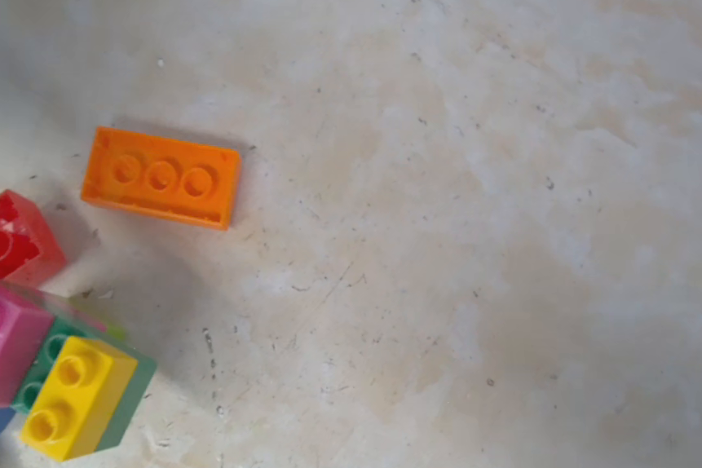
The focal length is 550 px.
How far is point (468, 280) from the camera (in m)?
0.23
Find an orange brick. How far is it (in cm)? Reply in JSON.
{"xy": [161, 177], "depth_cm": 23.6}
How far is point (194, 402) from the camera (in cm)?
23.2
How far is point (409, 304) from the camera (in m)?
0.23
